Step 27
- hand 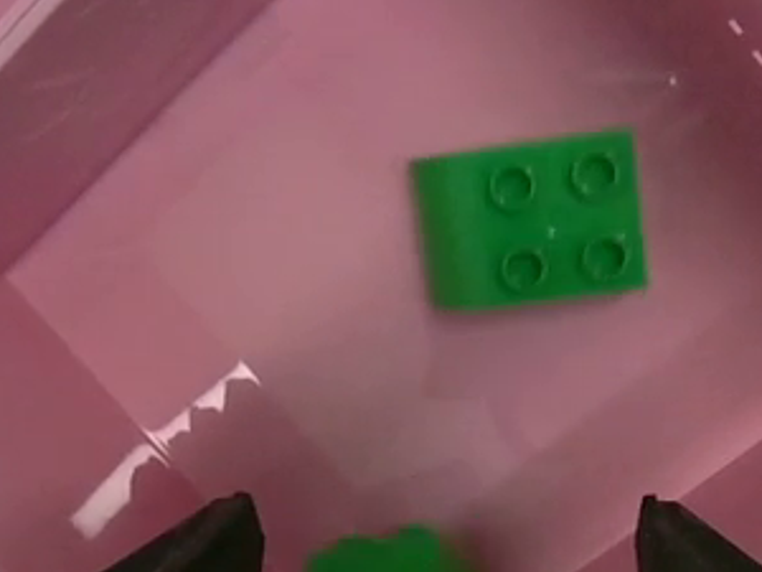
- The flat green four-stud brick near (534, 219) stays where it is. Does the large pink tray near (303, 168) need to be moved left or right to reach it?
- Right
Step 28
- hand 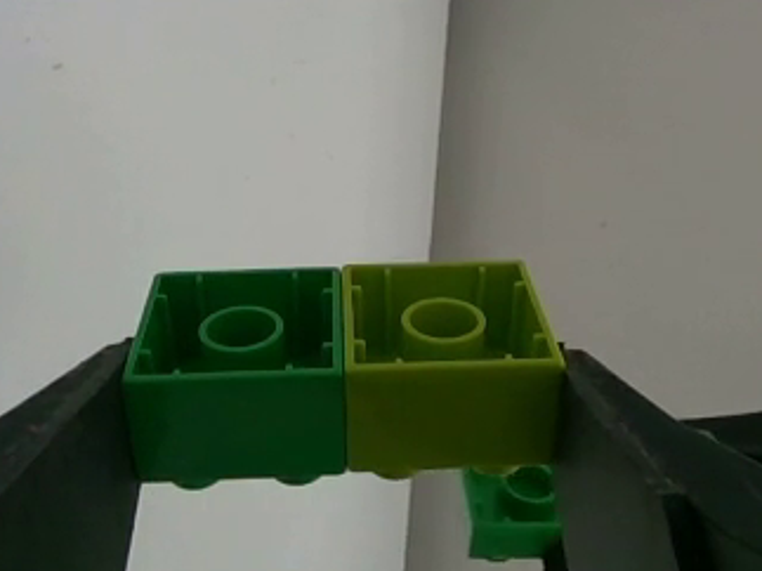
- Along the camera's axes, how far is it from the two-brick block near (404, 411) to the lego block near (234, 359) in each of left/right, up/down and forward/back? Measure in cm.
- Left: 2.5cm / up: 0.7cm / forward: 0.3cm
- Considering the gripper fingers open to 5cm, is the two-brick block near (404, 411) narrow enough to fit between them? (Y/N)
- Y
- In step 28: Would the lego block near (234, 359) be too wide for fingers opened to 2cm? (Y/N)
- Y
